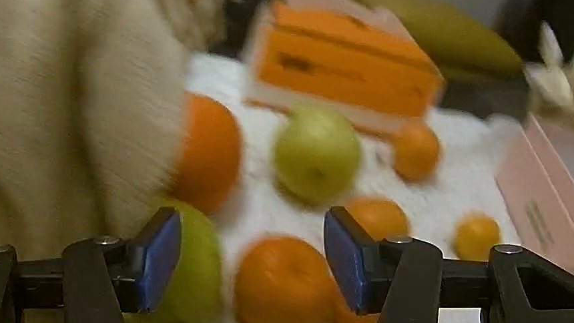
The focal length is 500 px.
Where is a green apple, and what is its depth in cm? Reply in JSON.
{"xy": [316, 154], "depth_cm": 29.7}
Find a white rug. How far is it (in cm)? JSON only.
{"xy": [461, 143], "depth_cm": 44.4}
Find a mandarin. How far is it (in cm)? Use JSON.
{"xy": [285, 287], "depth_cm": 20.5}
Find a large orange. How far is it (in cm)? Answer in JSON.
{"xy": [210, 154], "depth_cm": 25.8}
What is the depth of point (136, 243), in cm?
10.6
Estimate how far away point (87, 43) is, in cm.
14.6
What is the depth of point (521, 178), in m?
0.365
